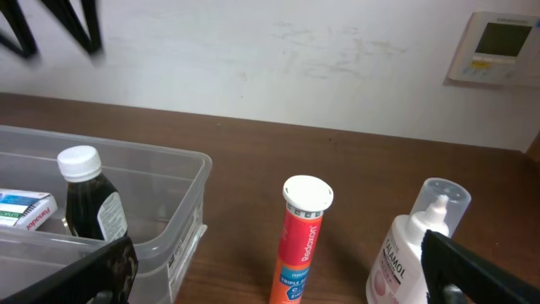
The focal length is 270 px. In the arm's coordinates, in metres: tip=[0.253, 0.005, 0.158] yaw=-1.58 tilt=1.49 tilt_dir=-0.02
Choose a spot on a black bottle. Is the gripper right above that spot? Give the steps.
Black bottle: pixel (94, 210)
Where the gripper would land: below the image
Offset right in the image ~ -0.146 m
Offset up in the image ~ 0.122 m
Image right, in the arm's axes = (cos(yaw), sin(yaw)) = (cos(-1.58), sin(-1.58)) = (-0.009, -1.000)
Image up, in the arm's axes = (-sin(yaw), cos(yaw)) = (1.000, -0.009)
Move = offset right * image right + offset up * image up = -0.146 * (-0.009, -1.000) + 0.122 * (1.000, -0.009) = (0.123, 0.145) m
New position = tip + move = (0.253, 0.005) + (0.123, 0.145) = (0.376, 0.150) m
Length of the move = sqrt(0.123**2 + 0.145**2) = 0.190 m
Lined up (within 0.02 m)? 0.190 >= 0.02, so no
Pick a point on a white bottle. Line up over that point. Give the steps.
White bottle: pixel (396, 285)
Where the gripper would land: below the image
Offset right in the image ~ 0.115 m
Offset up in the image ~ 0.073 m
Image right, in the arm's axes = (cos(yaw), sin(yaw)) = (cos(-1.58), sin(-1.58)) = (-0.009, -1.000)
Image up, in the arm's axes = (-sin(yaw), cos(yaw)) = (1.000, -0.009)
Move = offset right * image right + offset up * image up = 0.115 * (-0.009, -1.000) + 0.073 * (1.000, -0.009) = (0.072, -0.116) m
New position = tip + move = (0.253, 0.005) + (0.072, -0.116) = (0.325, -0.111) m
Length of the move = sqrt(0.072**2 + (-0.116)**2) = 0.137 m
Lined up before the move (within 0.02 m)? 0.137 >= 0.02, so no
